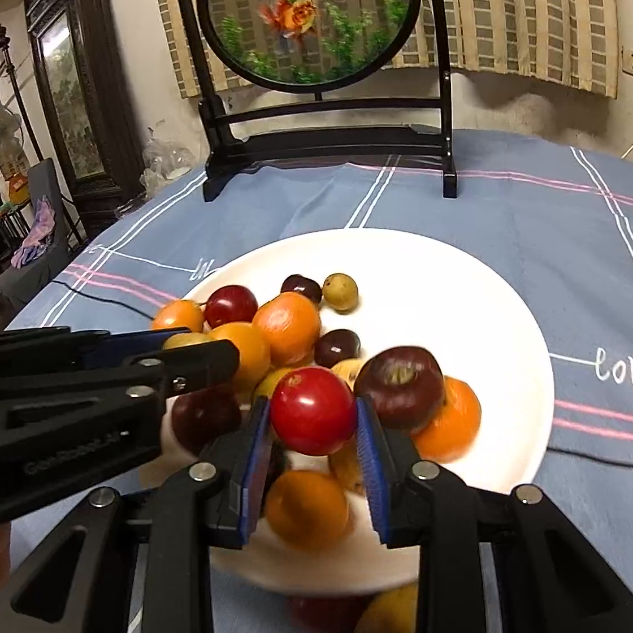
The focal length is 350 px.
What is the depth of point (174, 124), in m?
1.255
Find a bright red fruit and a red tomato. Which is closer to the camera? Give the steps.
Bright red fruit: pixel (230, 304), depth ≈ 22.9 cm
Red tomato: pixel (312, 406), depth ≈ 10.5 cm
Compare the depths: 10.5 < 22.9
Answer: red tomato
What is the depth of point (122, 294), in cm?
32.5
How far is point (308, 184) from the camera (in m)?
0.430
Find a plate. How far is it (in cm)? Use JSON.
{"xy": [428, 294], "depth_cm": 24.3}
